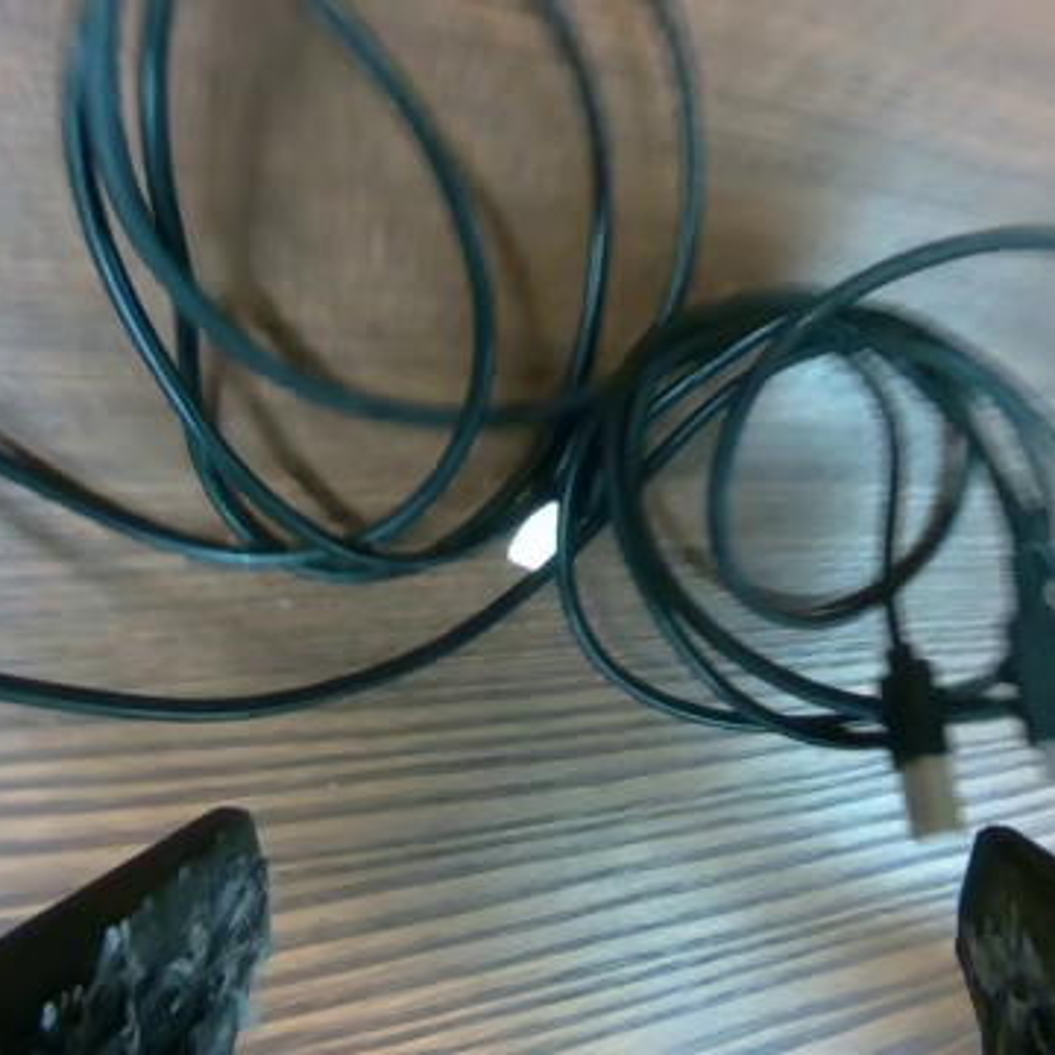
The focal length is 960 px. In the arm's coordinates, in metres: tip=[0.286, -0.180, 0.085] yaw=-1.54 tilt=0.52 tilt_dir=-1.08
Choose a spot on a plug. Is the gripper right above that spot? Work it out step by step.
Plug: at (912, 707)
Where the gripper would land: (385, 599)
Gap right in the image ≈ 0.073 m
Gap up in the image ≈ -0.011 m
Image right, in the arm's axes = (cos(yaw), sin(yaw)) = (cos(-1.54), sin(-1.54)) = (0.031, -1.000)
Image up, in the arm's axes = (-sin(yaw), cos(yaw)) = (1.000, 0.031)
Move = gap right × image right + gap up × image up = 0.073 × (0.031, -1.000) + (-0.011) × (1.000, 0.031) = (-0.009, -0.073) m
New position = tip + move = (0.286, -0.180) + (-0.009, -0.073) = (0.277, -0.253) m
Distance to move = √((-0.009)² + (-0.073)²) = 0.074 m
Lined up (within 0.02 m)? 0.074 ≥ 0.02, so no
